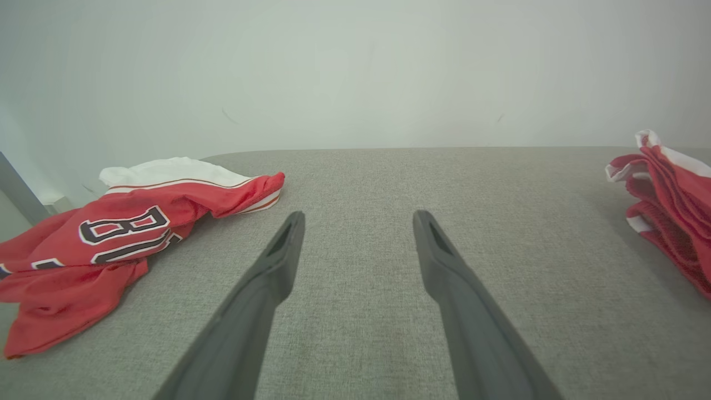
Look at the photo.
Operator: Next: the point at column 577, row 370 or the point at column 174, row 184, which is closer to the camera?
Robot: the point at column 577, row 370
Operator: How far away does the point at column 338, row 23 sit from the point where this was shot (centimetres)?
Robot: approximately 47.7 cm
Operator: Could you estimate how far the point at column 477, row 90 is from the camera (centimetres)?
Robot: approximately 52.8 cm
